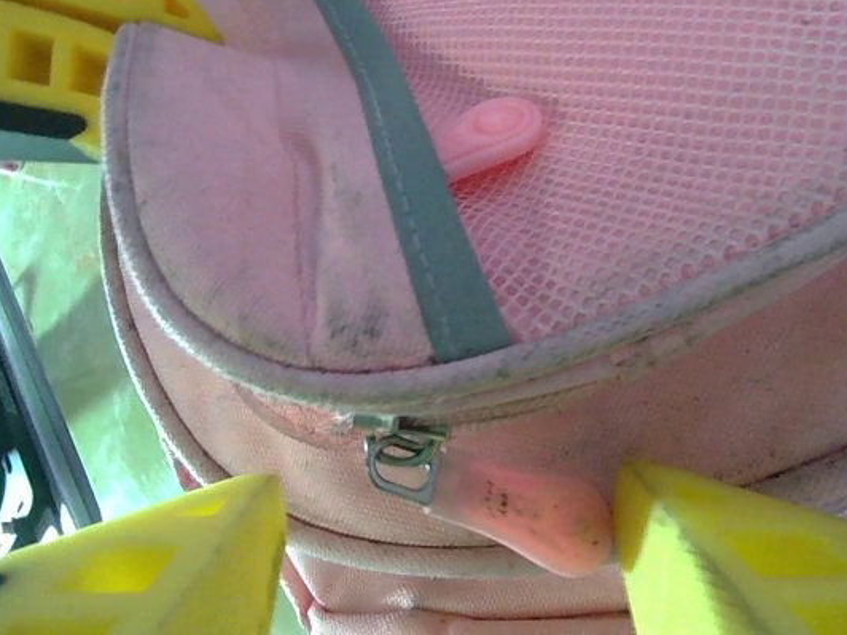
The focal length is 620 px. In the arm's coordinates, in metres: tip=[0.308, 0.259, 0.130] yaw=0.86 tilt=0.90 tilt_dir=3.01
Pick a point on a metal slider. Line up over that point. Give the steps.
Metal slider: at (397, 459)
Going straight down, the gripper lands at: (447, 496)
Gap right in the picture: about 0.000 m
Gap up in the picture: about 0.006 m
Picture right, in the arm's axes = (cos(yaw), sin(yaw)) = (cos(0.86), sin(0.86)) = (0.652, 0.758)
Picture up, in the arm's axes = (-sin(yaw), cos(yaw)) = (-0.758, 0.652)
Move = gap right * picture right + gap up * picture up = 0.000 * (0.652, 0.758) + 0.006 * (-0.758, 0.652) = (-0.005, 0.004) m
Target = tip + move = (0.308, 0.259) + (-0.005, 0.004) = (0.303, 0.263) m
Distance to move = sqrt((-0.005)^2 + 0.004^2) = 0.006 m
Lined up before moving (within 0.02 m)? 0.006 < 0.02, so yes
